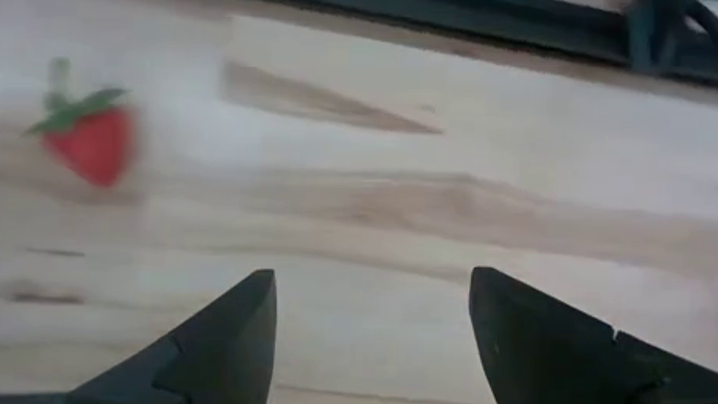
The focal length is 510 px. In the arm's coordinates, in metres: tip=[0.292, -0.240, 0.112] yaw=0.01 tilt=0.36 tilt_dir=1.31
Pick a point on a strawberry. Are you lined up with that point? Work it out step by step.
Strawberry: pixel (89, 139)
Where the gripper would land: (322, 237)
Error right in the picture ≈ -0.096 m
Error up in the picture ≈ 0.042 m
Picture right, in the arm's axes = (cos(yaw), sin(yaw)) = (cos(0.01), sin(0.01)) = (1.000, 0.010)
Picture up, in the arm's axes = (-sin(yaw), cos(yaw)) = (-0.010, 1.000)
Move = error right · picture right + error up · picture up = -0.096 · (1.000, 0.010) + 0.042 · (-0.010, 1.000) = (-0.096, 0.041) m
Goal = tip + move = (0.292, -0.240) + (-0.096, 0.041) = (0.196, -0.199) m
Length of the move = √((-0.096)² + 0.041²) = 0.104 m
Lined up (within 0.02 m)? 0.104 ≥ 0.02, so no
